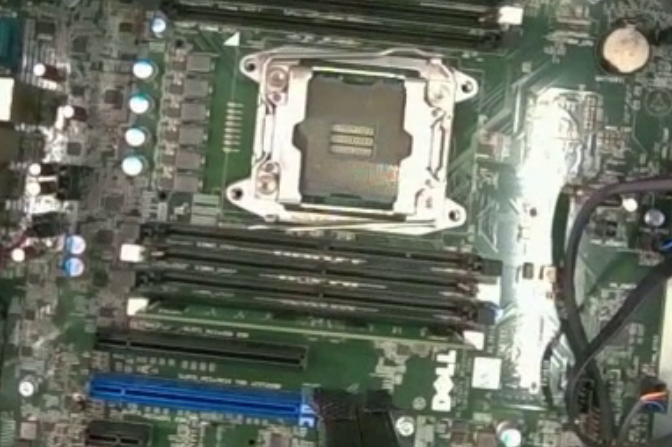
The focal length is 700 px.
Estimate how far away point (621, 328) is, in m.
0.294
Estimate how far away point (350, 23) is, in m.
0.303
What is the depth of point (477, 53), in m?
0.305
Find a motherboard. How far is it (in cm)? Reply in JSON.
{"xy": [280, 166], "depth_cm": 29.7}
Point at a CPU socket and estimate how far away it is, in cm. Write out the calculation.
Pixel: (350, 150)
Edges: (256, 129), (449, 147)
Size in pixels = √((449 - 256)² + (147 - 129)²) = 194 px
Real size ≈ 8.4 cm
Distance = focal length × real size / size in pixels = 700 × 8.4 / 194 = 30.3 cm
